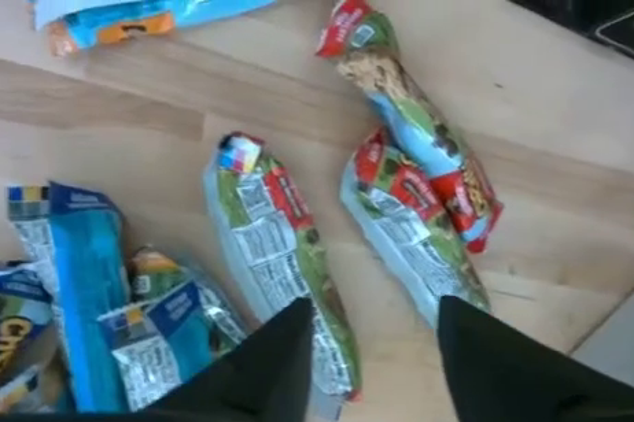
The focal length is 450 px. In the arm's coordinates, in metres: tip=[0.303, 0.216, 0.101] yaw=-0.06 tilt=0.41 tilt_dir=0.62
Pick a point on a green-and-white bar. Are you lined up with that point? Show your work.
Green-and-white bar: pixel (280, 236)
Where the gripper would land: (300, 265)
Offset right in the image ≈ -0.009 m
Offset up in the image ≈ 0.012 m
Image right, in the arm's axes = (cos(yaw), sin(yaw)) = (cos(-0.06), sin(-0.06)) = (0.998, -0.060)
Image up, in the arm's axes = (-sin(yaw), cos(yaw)) = (0.060, 0.998)
Move = offset right × image right + offset up × image up = -0.009 × (0.998, -0.060) + 0.012 × (0.060, 0.998) = (-0.008, 0.013) m
Target = tip + move = (0.303, 0.216) + (-0.008, 0.013) = (0.295, 0.229) m
Length of the move = √((-0.008)² + 0.013²) = 0.015 m
Lined up (within 0.02 m)? 0.015 < 0.02, so yes
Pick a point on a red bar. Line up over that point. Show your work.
Red bar: pixel (426, 207)
Where the gripper would land: (300, 265)
Offset right in the image ≈ 0.058 m
Offset up in the image ≈ 0.025 m
Image right, in the arm's axes = (cos(yaw), sin(yaw)) = (cos(-0.06), sin(-0.06)) = (0.998, -0.060)
Image up, in the arm's axes = (-sin(yaw), cos(yaw)) = (0.060, 0.998)
Move = offset right × image right + offset up × image up = 0.058 × (0.998, -0.060) + 0.025 × (0.060, 0.998) = (0.059, 0.021) m
Target = tip + move = (0.303, 0.216) + (0.059, 0.021) = (0.362, 0.237) m
Length of the move = √(0.059² + 0.021²) = 0.063 m
Lined up before the move (within 0.02 m)? 0.063 ≥ 0.02, so no
